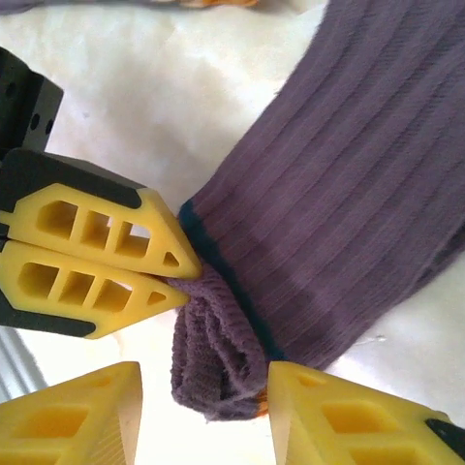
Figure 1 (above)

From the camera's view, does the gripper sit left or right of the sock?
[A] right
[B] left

[B] left

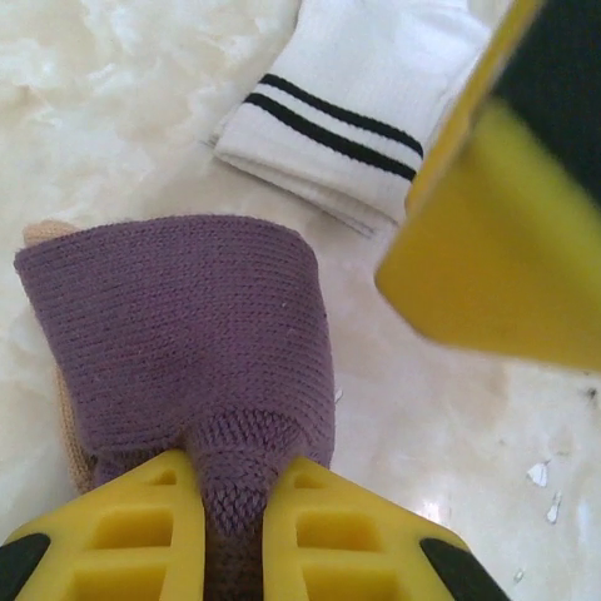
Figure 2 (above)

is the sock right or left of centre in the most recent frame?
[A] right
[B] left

[B] left

